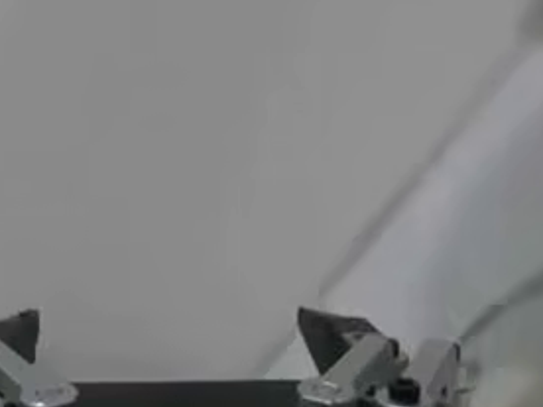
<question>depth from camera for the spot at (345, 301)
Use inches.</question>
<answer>From the viewpoint of this photo, the spot at (345, 301) is 24.5 in away.</answer>
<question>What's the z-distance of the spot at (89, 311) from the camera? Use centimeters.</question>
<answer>The camera sees the spot at (89, 311) at a depth of 64.8 cm.</answer>
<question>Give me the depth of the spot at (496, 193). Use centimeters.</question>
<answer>The depth of the spot at (496, 193) is 53.1 cm.</answer>
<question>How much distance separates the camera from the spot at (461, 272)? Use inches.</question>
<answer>Looking through the camera, the spot at (461, 272) is about 19.9 in away.</answer>
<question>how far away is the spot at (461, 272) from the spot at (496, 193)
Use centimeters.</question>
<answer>From the spot at (496, 193) to the spot at (461, 272) it is 7.1 cm.</answer>
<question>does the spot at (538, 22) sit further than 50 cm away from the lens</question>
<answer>no</answer>
